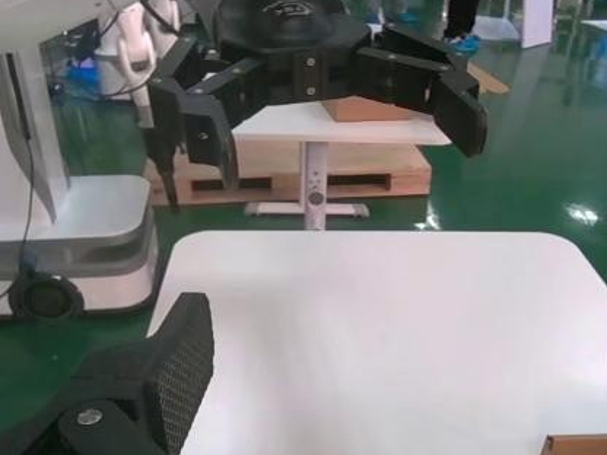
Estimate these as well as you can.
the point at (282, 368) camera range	27.1 in
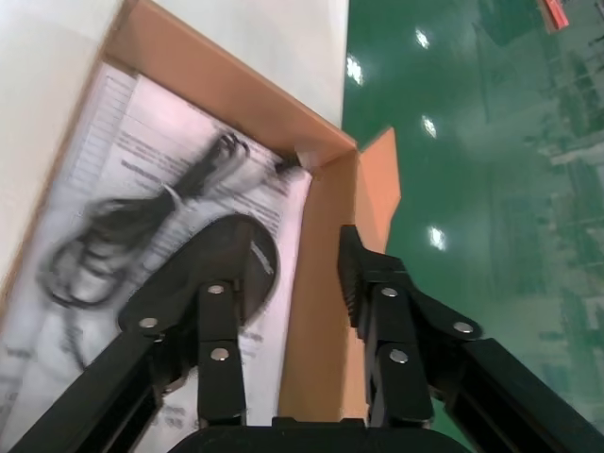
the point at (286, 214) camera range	11.4 in
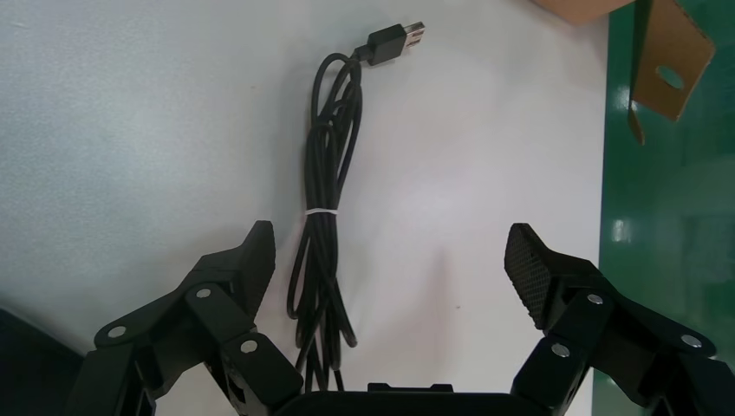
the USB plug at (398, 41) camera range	7.1 in
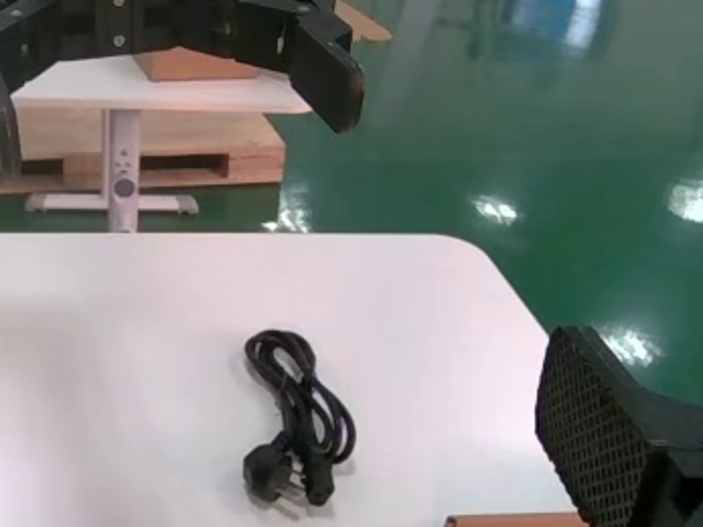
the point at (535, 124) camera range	134.2 in
